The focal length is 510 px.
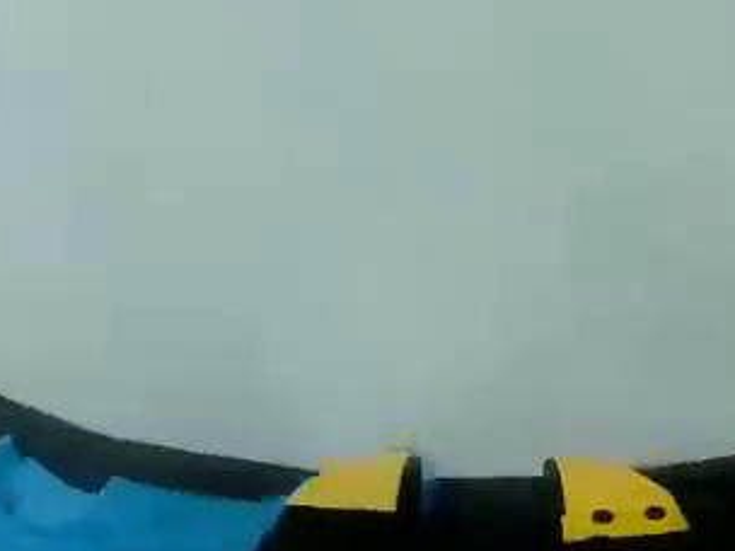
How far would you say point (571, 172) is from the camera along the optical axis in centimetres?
16.0

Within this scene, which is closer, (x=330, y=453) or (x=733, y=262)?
(x=733, y=262)

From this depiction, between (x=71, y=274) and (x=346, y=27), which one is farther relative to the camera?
(x=71, y=274)

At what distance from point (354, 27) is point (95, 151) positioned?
0.192 m

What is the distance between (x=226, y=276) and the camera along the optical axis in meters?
0.257

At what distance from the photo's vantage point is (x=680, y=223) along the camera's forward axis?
14.9 cm

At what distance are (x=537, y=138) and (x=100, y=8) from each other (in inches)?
9.82

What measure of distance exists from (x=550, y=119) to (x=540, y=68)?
0.058 ft

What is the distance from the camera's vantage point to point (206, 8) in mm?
200

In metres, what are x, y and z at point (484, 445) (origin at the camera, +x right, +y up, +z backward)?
(0.052, -0.082, -0.229)

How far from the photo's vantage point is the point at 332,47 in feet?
0.591

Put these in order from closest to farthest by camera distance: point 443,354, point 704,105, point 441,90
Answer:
point 704,105
point 441,90
point 443,354

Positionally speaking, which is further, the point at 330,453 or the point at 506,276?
the point at 330,453

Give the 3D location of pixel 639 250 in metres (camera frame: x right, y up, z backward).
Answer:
(0.094, 0.008, -0.160)

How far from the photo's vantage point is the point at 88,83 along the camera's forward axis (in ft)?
0.849

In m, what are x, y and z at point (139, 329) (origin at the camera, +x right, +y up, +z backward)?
(-0.156, -0.039, -0.321)

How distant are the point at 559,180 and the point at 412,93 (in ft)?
0.200

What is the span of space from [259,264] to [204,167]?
0.175 ft

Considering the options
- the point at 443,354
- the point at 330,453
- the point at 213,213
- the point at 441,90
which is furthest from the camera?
the point at 330,453

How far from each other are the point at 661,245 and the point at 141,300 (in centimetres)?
29.0

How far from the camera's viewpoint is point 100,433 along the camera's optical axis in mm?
439

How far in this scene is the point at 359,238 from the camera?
0.688ft

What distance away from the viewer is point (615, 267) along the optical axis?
16.6 cm
